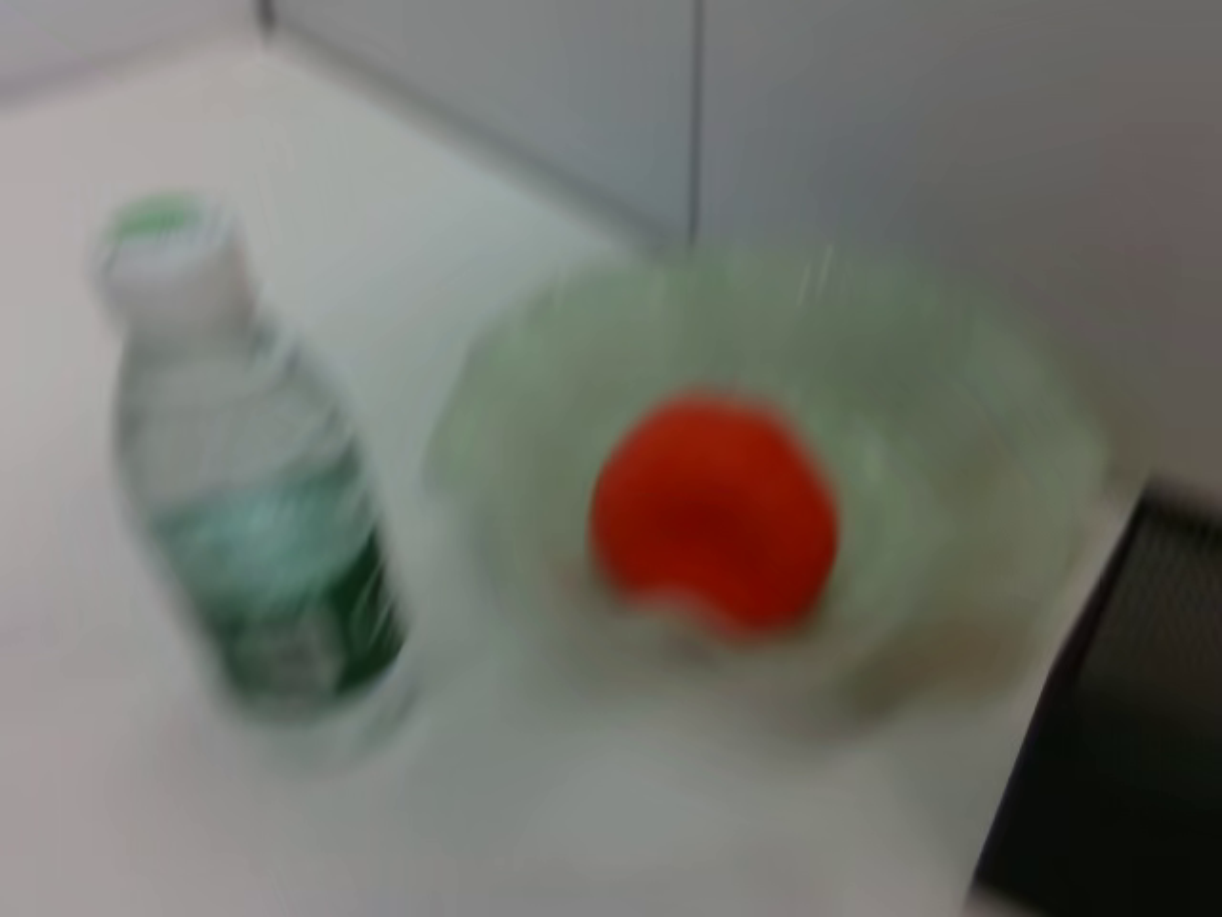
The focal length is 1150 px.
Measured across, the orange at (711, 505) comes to 7.9 cm.
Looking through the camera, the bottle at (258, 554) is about 28.7 cm away.
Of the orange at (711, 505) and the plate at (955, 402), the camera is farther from the plate.
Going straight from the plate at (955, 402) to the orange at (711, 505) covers 12.2 cm.
